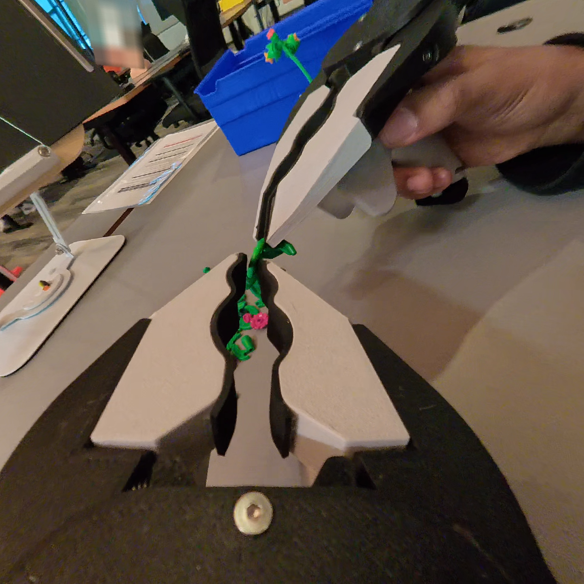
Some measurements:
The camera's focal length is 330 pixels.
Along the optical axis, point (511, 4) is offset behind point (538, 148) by 111.9cm.
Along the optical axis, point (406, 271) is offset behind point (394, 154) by 3.7cm.
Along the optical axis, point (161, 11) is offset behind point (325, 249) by 451.3cm.
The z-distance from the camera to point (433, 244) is 24.1cm.
